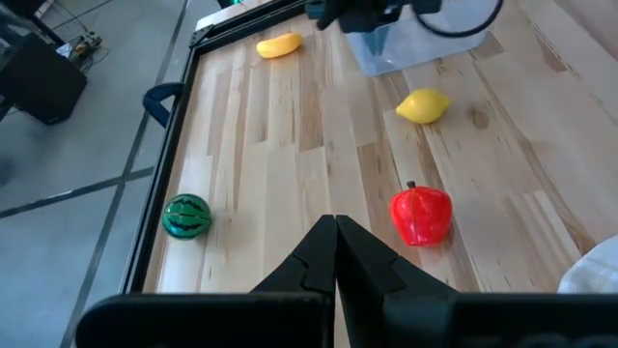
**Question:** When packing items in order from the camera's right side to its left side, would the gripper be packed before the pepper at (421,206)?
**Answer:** no

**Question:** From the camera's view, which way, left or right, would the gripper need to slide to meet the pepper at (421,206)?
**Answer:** right

